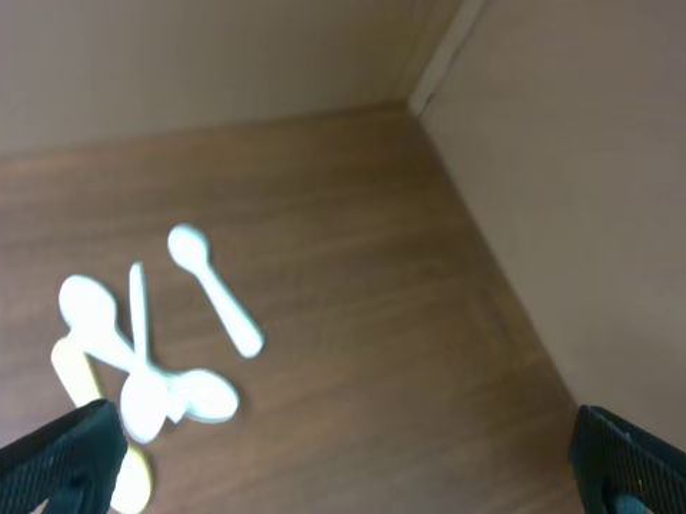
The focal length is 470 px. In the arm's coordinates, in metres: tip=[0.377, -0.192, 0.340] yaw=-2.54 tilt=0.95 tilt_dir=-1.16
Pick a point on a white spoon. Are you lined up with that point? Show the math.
White spoon: pixel (189, 247)
Where the gripper would land, going straight down: (237, 483)
Error right in the image ≈ -0.075 m
Error up in the image ≈ 0.216 m
Image right, in the arm's axes = (cos(yaw), sin(yaw)) = (cos(-2.54), sin(-2.54)) = (-0.824, -0.566)
Image up, in the arm's axes = (-sin(yaw), cos(yaw)) = (0.566, -0.824)
Move = error right × image right + error up × image up = -0.075 × (-0.824, -0.566) + 0.216 × (0.566, -0.824) = (0.184, -0.136) m
Goal = tip + move = (0.377, -0.192) + (0.184, -0.136) = (0.561, -0.328) m
Length of the move = √(0.184² + (-0.136)²) = 0.229 m
Lined up (within 0.02 m)? 0.229 ≥ 0.02, so no
